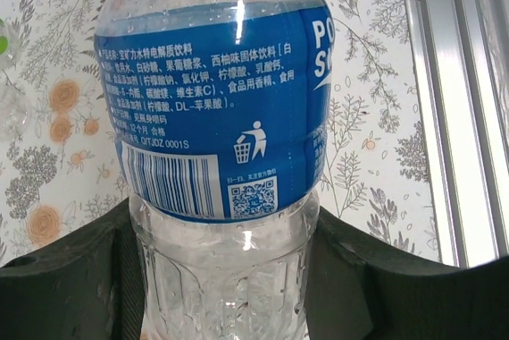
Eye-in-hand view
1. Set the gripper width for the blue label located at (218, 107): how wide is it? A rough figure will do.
5 cm
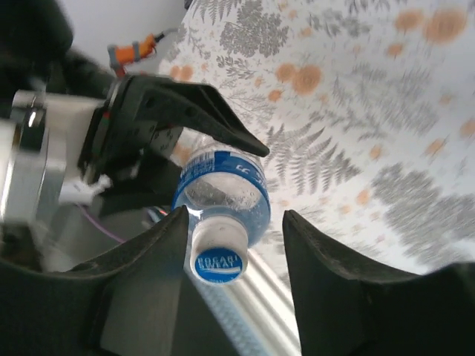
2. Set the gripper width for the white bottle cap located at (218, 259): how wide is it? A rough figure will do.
3 cm
